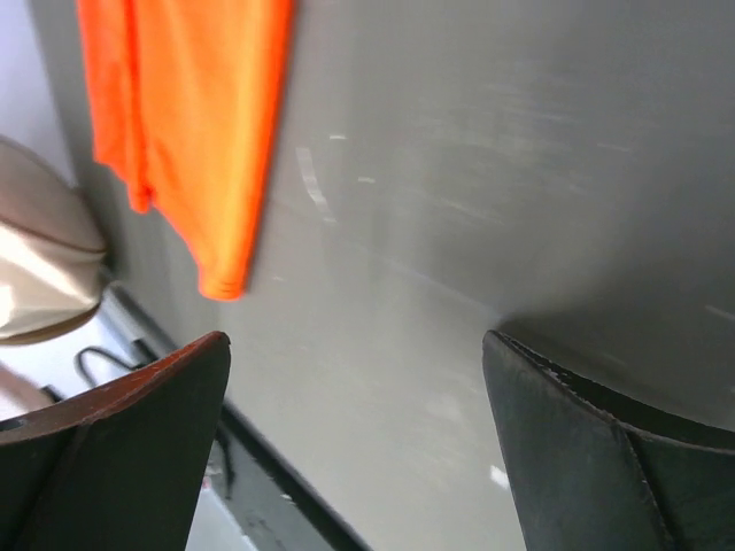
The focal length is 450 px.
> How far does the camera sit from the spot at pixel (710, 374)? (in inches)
~4 in
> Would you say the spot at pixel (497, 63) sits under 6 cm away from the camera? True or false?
false
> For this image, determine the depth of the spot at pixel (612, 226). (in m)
~0.11 m
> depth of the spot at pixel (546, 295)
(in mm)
~131 mm
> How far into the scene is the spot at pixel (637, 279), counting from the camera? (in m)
~0.11 m
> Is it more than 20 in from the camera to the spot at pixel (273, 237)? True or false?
false
